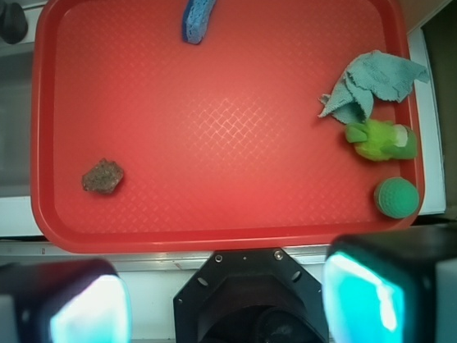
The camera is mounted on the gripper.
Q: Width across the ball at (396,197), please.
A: Around 4.0 centimetres, I'd say.
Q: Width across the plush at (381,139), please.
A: Around 3.9 centimetres, I'd say.
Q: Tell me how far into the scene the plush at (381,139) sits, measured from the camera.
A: 25.7 centimetres from the camera.
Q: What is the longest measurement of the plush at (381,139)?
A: It's 6.9 centimetres long.
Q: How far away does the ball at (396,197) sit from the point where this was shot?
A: Approximately 25.4 centimetres.
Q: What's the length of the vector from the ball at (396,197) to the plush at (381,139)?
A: About 5.7 centimetres, straight-line.
